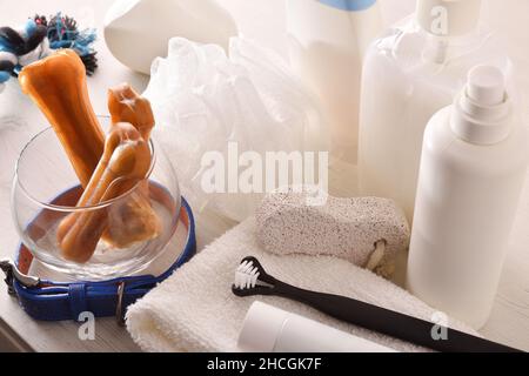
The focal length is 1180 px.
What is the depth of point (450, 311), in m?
0.72
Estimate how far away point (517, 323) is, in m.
0.73
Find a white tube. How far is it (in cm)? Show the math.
Location: (296, 334)
Edge pixels: (243, 326), (394, 350)
Size in pixels = sqrt((394 - 243)**2 + (350 - 326)**2) = 153 px
True size ~ 8.6 cm
Depth = focal length * true size / size in pixels = 1180 * 8.6 / 153 = 66.3 cm
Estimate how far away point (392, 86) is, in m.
0.72
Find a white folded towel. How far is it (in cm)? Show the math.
Location: (223, 313)
Edge pixels: (129, 308), (473, 331)
Size in pixels = sqrt((473 - 129)**2 + (331 - 308)**2) = 345 px
True size ~ 20.7 cm
Depth = focal length * true size / size in pixels = 1180 * 20.7 / 345 = 70.8 cm
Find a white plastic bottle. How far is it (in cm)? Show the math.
Location: (467, 197)
Edge pixels: (450, 313), (488, 66)
Size in pixels = sqrt((488 - 450)**2 + (313 - 66)**2) = 250 px
True size ~ 14.0 cm
Depth = focal length * true size / size in pixels = 1180 * 14.0 / 250 = 66.1 cm
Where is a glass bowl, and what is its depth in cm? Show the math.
Location: (61, 199)
Edge pixels: (12, 190), (173, 234)
Size in pixels = sqrt((173 - 12)**2 + (234 - 190)**2) = 167 px
True size ~ 10.5 cm
Depth = focal length * true size / size in pixels = 1180 * 10.5 / 167 = 74.2 cm
